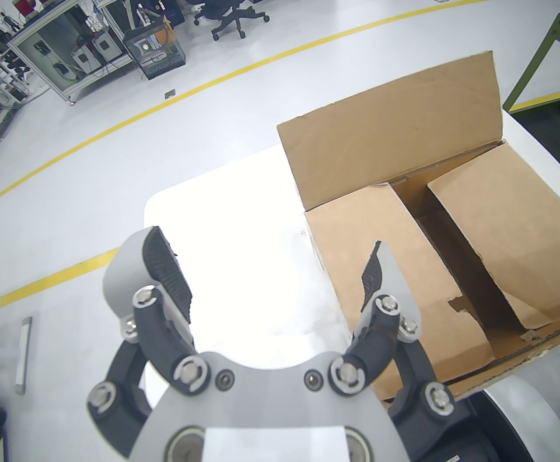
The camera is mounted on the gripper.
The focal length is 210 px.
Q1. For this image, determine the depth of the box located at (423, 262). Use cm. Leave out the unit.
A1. 23.0

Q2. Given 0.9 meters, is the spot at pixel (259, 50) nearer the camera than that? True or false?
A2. false

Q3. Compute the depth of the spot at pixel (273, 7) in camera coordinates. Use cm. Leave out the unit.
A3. 239.2

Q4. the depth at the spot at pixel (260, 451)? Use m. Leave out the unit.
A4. 0.044

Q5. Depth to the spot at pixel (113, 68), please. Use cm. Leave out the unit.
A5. 234.2

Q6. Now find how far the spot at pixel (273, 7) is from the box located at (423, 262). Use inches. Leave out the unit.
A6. 139.8

